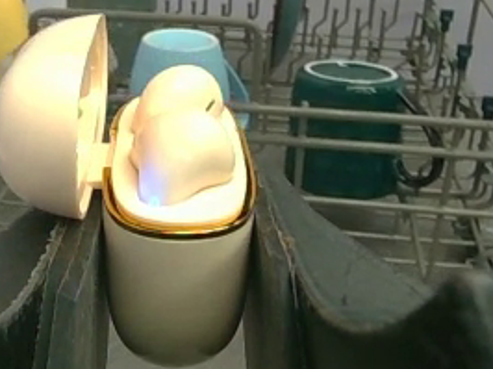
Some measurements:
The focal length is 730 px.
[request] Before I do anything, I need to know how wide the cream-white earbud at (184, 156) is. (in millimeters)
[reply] 15 millimeters
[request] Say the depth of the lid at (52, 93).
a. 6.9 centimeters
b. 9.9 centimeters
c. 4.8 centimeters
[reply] b
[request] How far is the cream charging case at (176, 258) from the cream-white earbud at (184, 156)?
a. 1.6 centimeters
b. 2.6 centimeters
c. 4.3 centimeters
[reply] a
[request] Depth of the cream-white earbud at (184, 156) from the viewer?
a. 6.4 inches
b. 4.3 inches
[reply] b
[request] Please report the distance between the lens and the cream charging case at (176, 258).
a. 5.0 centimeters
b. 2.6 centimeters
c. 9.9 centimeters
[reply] c
